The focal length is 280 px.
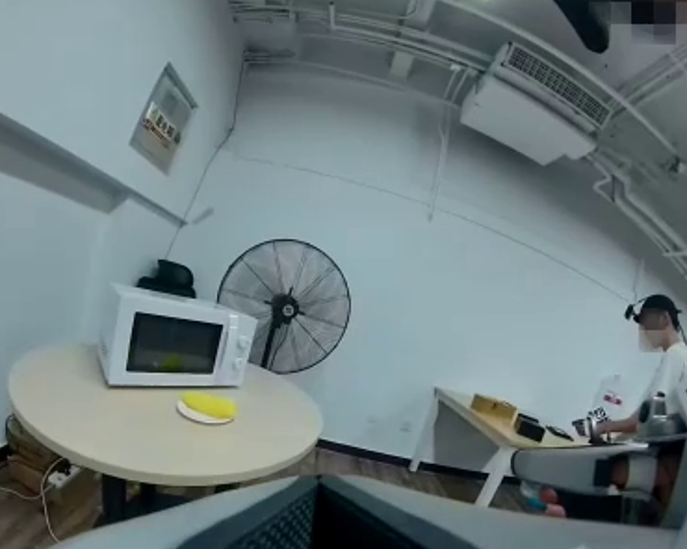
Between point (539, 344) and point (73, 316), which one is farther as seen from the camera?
point (539, 344)

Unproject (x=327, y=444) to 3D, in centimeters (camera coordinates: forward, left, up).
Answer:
(196.9, 10.4, -135.2)

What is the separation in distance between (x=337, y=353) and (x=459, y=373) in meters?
1.034

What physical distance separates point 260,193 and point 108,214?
3.669 feet

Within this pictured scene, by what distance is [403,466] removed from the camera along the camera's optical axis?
6.558 ft

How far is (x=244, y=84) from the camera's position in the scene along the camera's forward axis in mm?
2321

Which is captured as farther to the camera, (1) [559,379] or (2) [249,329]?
(1) [559,379]

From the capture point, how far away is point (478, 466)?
2060mm

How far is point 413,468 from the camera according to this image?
6.413 feet

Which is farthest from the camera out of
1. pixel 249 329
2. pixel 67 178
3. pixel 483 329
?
pixel 483 329

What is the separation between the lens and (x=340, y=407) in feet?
6.646

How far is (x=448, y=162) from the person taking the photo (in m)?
2.377

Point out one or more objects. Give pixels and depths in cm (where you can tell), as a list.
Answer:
- standing fan [299,310]: 163.7 cm
- person [656,366]
- corn cob [207,403]: 61.9 cm

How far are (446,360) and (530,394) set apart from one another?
938 millimetres

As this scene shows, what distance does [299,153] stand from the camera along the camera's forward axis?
89.10 inches

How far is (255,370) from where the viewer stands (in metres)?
1.173

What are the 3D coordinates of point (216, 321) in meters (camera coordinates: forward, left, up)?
(0.791, 0.386, -0.134)

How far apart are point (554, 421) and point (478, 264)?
172.2 centimetres
